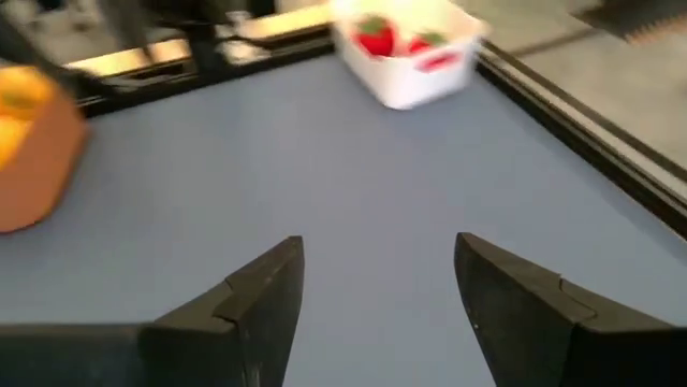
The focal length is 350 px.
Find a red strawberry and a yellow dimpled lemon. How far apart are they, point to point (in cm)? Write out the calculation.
Red strawberry: pixel (376, 33), depth ~ 46.1 cm
Yellow dimpled lemon: pixel (25, 84), depth ~ 39.1 cm
Difference across the image ~ 41.2 cm
Depth difference = 46.1 - 39.1 = 7.0 cm
Distance = sqrt(difference across the image**2 + depth difference**2) = sqrt(41.2**2 + 7.0**2) = 41.8 cm
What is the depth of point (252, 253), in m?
0.341
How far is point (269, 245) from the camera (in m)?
0.345
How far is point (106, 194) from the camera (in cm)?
40.5
